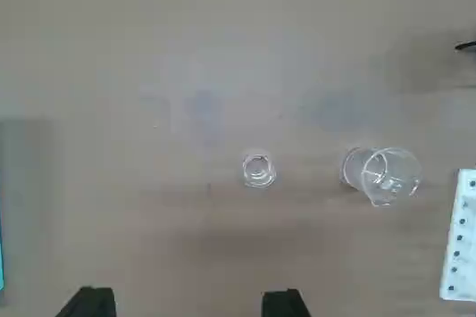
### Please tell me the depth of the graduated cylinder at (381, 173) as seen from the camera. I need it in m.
0.553

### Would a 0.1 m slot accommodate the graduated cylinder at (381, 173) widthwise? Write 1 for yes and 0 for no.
0

